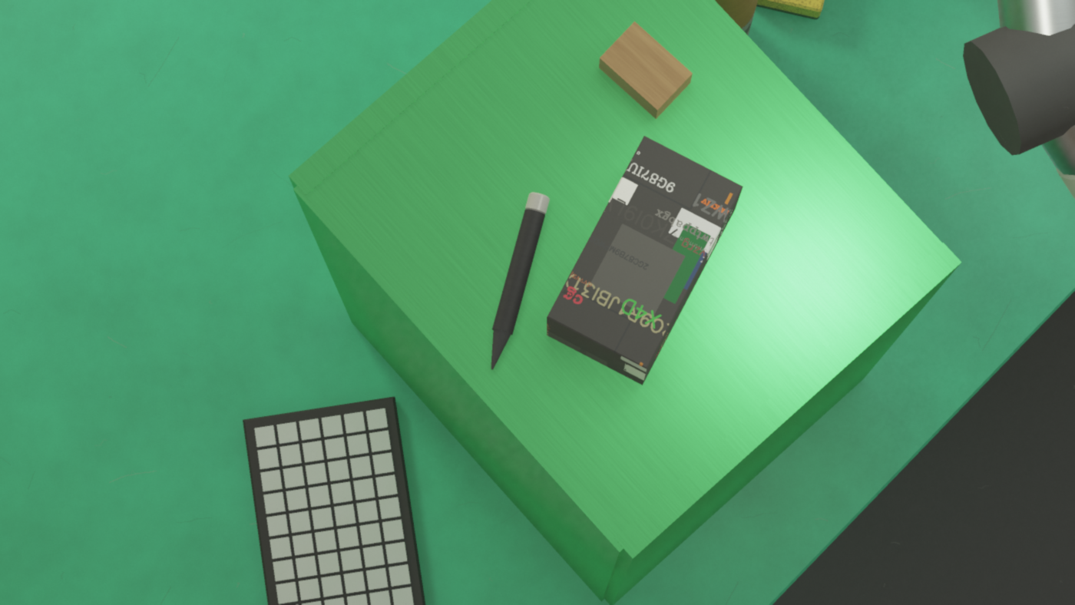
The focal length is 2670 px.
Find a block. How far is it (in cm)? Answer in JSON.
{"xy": [645, 70], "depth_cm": 173.4}
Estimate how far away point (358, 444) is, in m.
2.246
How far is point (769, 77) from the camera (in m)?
1.759
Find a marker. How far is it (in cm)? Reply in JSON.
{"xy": [518, 272], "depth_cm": 172.3}
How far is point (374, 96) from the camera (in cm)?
231.5
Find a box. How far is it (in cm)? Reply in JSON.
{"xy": [643, 260], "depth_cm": 166.3}
